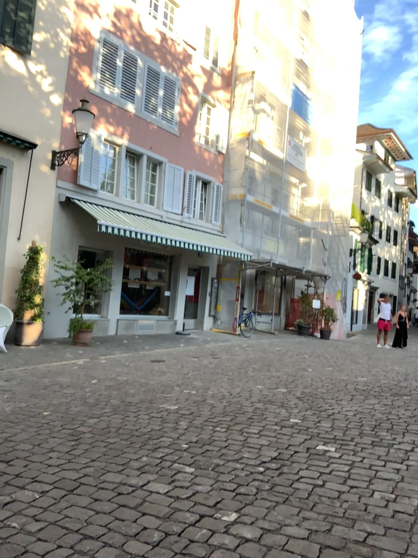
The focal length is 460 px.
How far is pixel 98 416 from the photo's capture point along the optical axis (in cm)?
445

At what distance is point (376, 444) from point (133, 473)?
2023 millimetres

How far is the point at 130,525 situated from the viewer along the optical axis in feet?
8.07

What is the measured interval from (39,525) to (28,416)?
2.07 m

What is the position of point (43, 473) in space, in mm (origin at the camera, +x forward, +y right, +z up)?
(3176, -1125, -1366)

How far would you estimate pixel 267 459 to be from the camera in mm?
3443

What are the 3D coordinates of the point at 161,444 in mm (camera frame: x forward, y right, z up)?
(3748, -379, -1383)

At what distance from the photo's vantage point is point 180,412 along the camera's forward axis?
15.3 feet

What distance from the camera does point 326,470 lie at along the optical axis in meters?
3.25

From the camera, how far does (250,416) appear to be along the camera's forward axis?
4570 mm

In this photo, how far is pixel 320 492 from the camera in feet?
9.43

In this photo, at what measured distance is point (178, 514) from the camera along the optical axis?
258 cm

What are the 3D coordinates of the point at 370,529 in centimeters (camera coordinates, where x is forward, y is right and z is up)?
(239, 83, -132)

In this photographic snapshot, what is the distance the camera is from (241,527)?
7.94 feet
